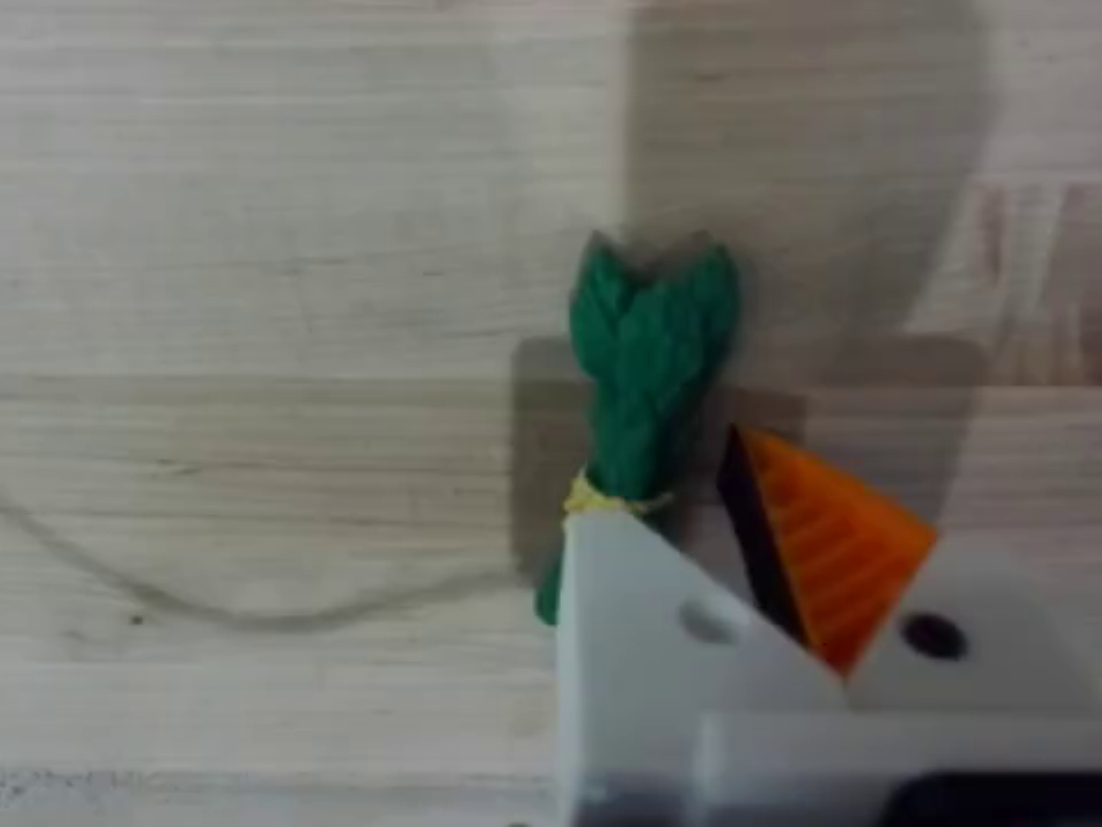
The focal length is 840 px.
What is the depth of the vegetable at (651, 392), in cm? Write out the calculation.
Physical size ≈ 5.0 cm
Opposite edges: (647, 513), (655, 281)
Apparent size = √((655 - 647)² + (513 - 281)²) = 232 px
Depth = focal length × physical size / apparent size = 840 × 5.0 / 232 = 18.1 cm
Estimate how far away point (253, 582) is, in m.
0.224
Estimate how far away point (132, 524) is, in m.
0.215
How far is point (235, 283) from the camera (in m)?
0.183
